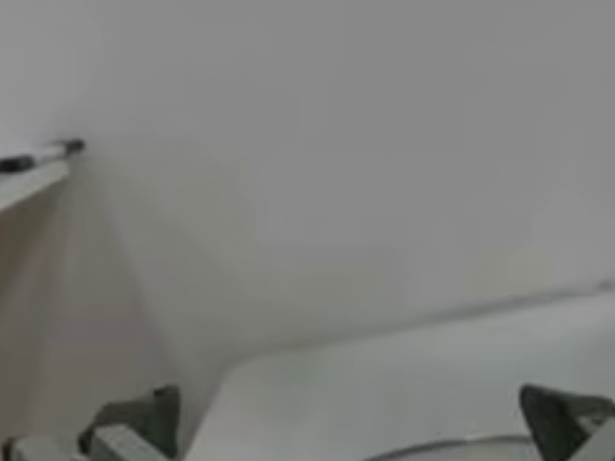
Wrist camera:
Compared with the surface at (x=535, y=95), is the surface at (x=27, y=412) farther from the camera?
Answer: yes
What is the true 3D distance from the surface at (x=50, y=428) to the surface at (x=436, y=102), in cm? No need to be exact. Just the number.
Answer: 48
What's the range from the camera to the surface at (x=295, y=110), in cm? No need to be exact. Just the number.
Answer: 72
